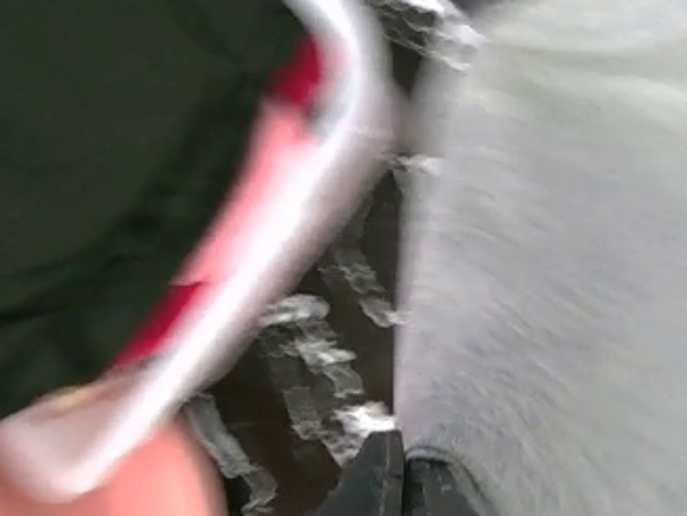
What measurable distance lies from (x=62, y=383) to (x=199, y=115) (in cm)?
14.1

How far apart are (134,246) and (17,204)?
5.2 centimetres

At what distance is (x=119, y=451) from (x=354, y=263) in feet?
0.470

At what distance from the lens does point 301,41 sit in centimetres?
33.7

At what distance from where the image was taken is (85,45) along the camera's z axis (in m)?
0.377

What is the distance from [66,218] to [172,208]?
0.161ft

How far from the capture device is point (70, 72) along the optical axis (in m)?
0.379

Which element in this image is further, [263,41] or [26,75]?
[26,75]

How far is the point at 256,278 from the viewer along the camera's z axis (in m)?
0.361

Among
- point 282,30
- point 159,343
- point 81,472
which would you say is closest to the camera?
point 282,30

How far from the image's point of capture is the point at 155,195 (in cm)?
38.9

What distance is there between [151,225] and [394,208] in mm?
115

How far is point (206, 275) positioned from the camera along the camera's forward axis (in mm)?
411

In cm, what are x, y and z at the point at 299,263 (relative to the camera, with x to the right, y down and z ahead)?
(-2.2, 0.4, 43.7)

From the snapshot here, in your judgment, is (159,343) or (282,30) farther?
(159,343)

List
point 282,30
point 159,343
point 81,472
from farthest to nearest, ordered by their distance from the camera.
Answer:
point 159,343
point 81,472
point 282,30

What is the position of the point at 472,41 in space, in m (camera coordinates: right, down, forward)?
(0.059, -0.098, 0.381)

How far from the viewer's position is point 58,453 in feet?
1.292

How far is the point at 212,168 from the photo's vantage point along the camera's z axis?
1.280 ft

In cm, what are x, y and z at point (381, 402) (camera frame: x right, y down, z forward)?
(1.9, 7.3, 41.0)

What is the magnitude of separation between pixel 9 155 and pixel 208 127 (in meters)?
0.090

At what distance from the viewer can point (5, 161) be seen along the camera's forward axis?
0.381 meters

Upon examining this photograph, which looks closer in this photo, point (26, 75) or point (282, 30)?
point (282, 30)
